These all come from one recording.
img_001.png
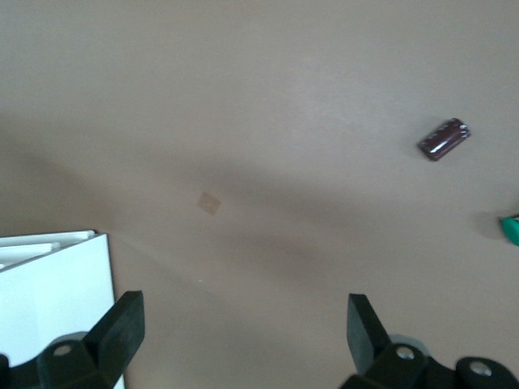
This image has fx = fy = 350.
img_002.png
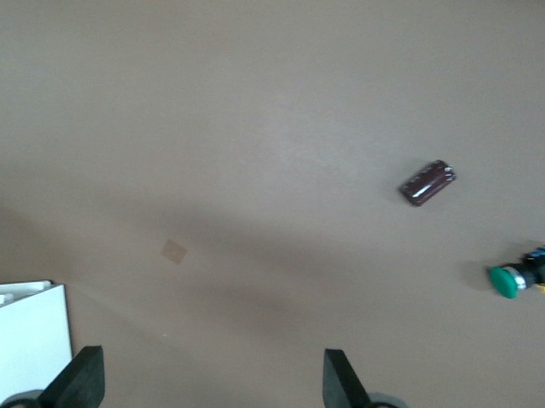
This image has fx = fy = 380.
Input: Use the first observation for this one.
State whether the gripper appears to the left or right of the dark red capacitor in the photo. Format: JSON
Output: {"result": "left"}
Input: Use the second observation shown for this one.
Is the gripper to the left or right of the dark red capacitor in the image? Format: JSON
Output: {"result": "left"}
